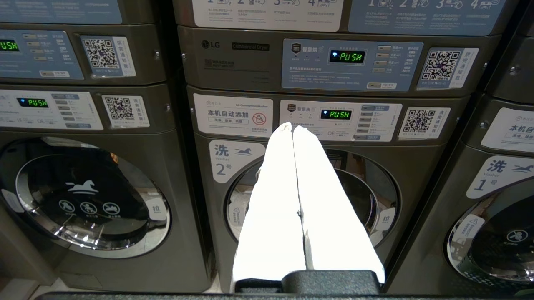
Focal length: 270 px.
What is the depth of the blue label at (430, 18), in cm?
51.6
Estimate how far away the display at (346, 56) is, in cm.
54.8
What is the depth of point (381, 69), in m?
0.573
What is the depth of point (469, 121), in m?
0.683
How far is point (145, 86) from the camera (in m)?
0.640
